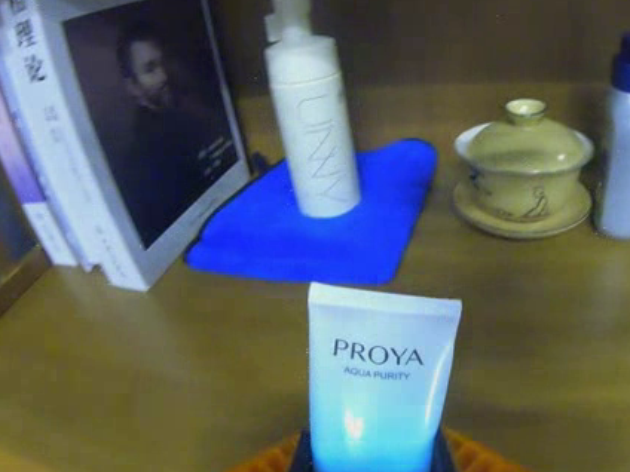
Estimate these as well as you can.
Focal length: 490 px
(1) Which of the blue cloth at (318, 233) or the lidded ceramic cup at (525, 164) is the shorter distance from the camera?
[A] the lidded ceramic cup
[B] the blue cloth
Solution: A
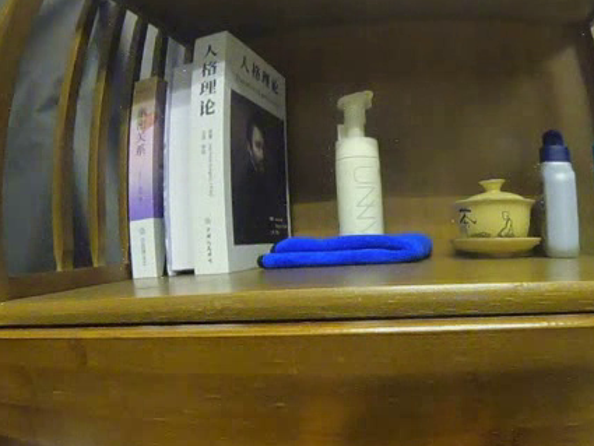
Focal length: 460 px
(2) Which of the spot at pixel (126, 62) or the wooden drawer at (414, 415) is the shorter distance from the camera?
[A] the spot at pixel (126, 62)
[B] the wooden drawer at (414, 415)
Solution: B
